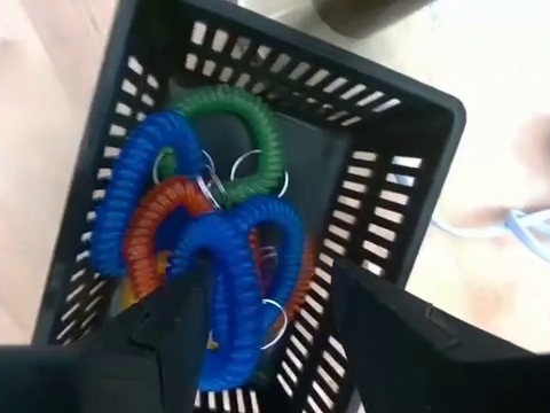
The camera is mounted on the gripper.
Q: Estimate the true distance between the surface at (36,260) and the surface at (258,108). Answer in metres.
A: 0.114 metres
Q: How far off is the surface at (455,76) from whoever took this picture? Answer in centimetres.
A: 18.5 centimetres
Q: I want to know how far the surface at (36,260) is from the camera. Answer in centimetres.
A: 15.1 centimetres
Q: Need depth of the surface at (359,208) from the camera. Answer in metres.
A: 0.158 metres
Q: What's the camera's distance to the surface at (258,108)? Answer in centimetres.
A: 14.9 centimetres
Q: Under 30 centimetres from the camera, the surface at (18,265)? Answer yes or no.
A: Yes
